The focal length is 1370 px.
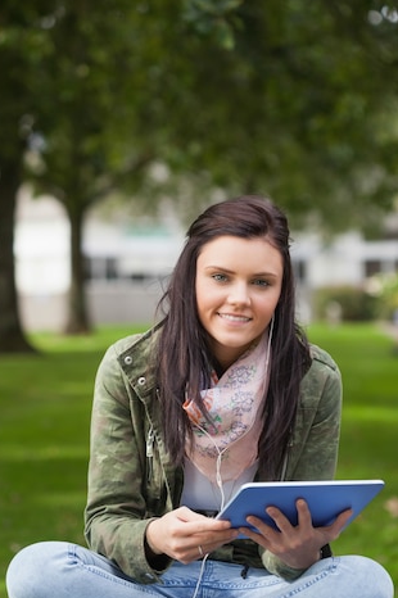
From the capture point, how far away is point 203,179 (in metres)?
31.9

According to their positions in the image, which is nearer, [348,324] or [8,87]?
[8,87]

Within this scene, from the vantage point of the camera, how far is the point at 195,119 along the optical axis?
61.7 feet

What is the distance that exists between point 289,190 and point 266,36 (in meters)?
10.9

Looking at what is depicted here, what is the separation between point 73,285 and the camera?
32.7 meters

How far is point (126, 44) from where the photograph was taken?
17.2 meters

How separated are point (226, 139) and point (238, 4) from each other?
11449 mm

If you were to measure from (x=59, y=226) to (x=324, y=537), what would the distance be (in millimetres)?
45942

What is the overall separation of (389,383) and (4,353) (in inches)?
386

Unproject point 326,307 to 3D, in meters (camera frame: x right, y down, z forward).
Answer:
(4.28, 0.28, 46.04)

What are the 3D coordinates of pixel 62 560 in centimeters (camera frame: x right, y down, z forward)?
(-36, 69, 360)

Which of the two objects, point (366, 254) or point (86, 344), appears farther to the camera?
point (366, 254)

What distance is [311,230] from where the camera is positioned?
3742cm

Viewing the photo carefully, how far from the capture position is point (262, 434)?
3.66 metres

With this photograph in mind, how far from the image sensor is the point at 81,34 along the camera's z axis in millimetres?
15945

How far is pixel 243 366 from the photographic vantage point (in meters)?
3.62

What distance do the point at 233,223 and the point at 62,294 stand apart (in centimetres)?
4394

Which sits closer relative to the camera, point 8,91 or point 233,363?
point 233,363

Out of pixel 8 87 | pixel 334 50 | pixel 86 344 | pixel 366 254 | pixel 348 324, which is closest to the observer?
pixel 334 50

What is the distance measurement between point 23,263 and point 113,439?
46174mm

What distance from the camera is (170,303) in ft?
12.2

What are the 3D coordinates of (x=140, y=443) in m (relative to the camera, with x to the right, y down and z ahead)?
(-0.16, 0.39, 3.72)

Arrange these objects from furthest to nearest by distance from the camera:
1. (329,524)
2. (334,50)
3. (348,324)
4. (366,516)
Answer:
1. (348,324)
2. (334,50)
3. (366,516)
4. (329,524)
